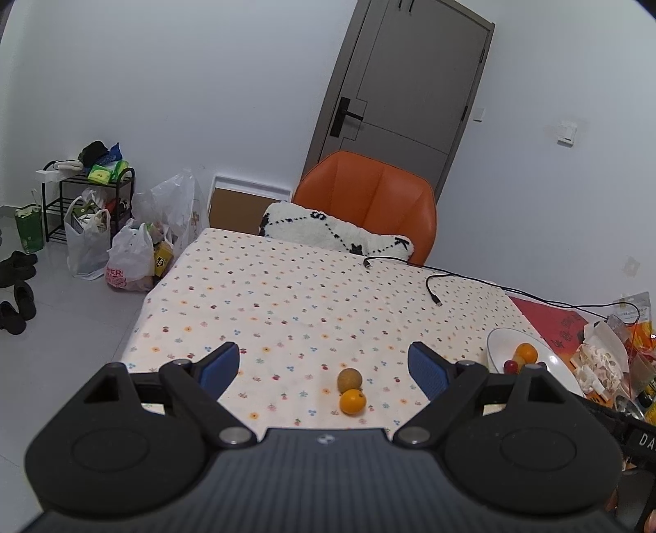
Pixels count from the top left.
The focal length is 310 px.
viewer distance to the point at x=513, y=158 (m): 1.23
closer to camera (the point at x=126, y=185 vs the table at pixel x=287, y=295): table at pixel x=287, y=295
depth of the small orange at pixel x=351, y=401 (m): 0.27
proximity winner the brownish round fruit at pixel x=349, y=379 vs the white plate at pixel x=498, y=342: brownish round fruit
